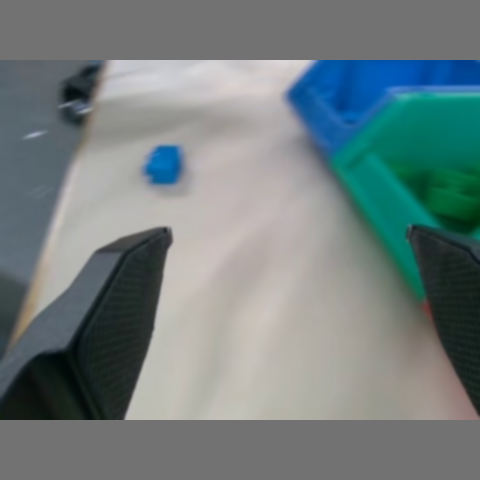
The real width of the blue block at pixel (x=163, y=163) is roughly 27 mm.
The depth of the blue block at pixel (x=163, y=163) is 256 mm.
